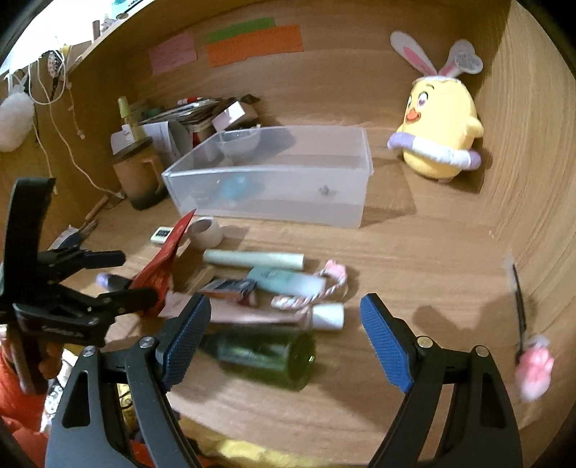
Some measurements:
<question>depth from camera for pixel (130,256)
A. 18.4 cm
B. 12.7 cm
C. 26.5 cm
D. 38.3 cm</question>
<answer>C.</answer>
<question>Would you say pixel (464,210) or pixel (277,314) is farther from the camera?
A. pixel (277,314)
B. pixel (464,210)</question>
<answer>B.</answer>
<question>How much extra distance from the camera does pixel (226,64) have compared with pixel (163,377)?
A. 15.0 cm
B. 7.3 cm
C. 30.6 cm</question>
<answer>C.</answer>
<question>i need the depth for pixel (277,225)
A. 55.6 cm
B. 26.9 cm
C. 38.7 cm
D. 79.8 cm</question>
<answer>B.</answer>
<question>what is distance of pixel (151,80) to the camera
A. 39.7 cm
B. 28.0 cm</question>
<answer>A.</answer>
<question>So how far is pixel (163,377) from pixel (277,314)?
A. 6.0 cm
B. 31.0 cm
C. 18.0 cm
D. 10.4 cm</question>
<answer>D.</answer>
